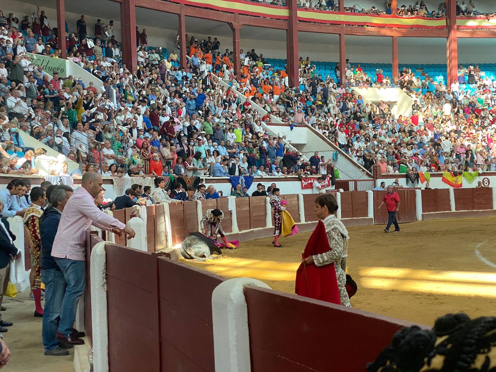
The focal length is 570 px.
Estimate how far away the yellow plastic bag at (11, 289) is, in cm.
678.9
